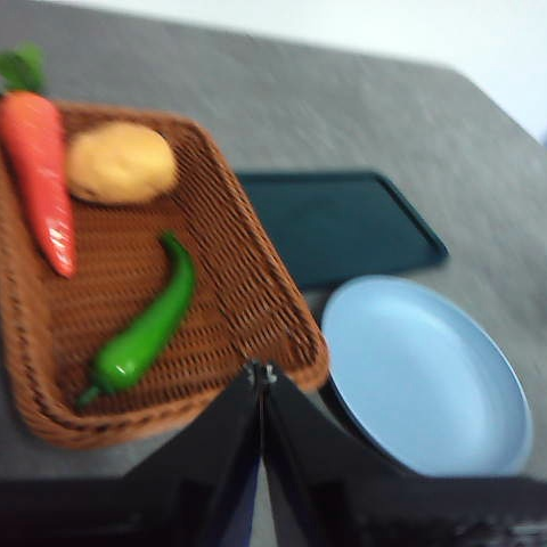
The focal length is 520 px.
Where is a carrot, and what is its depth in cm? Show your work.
Pixel: (29, 120)
Edges: (8, 51), (73, 273)
Size in the image = sqrt((73 - 8)^2 + (273 - 51)^2) = 231 px
Physical size: about 17.0 cm
Depth = focal length * physical size / size in the image = 520 * 17.0 / 231 = 38.3 cm
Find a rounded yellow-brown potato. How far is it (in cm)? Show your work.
Pixel: (120, 162)
Edges: (66, 162), (174, 162)
Size in the image = 174 - 66 = 108 px
Physical size: about 8.3 cm
Depth = focal length * physical size / size in the image = 520 * 8.3 / 108 = 40.0 cm
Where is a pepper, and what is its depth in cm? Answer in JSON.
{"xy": [128, 356], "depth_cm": 31.4}
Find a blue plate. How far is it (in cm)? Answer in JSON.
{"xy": [424, 381], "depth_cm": 45.6}
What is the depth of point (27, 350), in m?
0.271
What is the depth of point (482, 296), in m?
0.579
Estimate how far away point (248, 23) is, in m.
0.795
